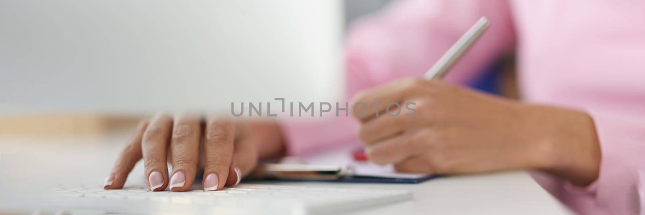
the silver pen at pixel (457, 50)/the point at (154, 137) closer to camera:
point at (154, 137)
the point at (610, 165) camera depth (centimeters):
57
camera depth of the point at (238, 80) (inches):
20
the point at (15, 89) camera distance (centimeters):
40
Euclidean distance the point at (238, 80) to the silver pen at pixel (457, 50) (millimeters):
207
